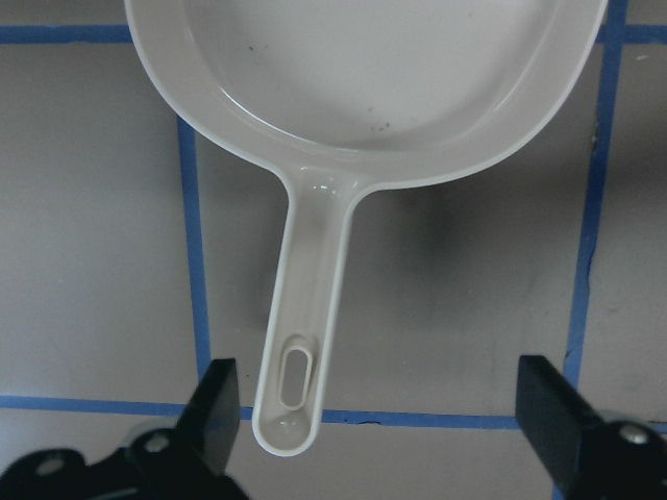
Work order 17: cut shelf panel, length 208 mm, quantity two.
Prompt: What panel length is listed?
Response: 208 mm

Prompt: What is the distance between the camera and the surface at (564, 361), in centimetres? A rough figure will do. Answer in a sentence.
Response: Its depth is about 31 centimetres.

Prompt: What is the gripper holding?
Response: The gripper isn't holding anything.

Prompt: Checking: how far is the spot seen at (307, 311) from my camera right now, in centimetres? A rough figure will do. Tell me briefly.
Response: Depth: 23 centimetres.

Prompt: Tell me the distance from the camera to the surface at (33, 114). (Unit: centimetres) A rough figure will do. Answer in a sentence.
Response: That's 29 centimetres.

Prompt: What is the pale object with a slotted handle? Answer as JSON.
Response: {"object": "pan"}

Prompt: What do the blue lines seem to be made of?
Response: The blue lines seem to be made of tape.

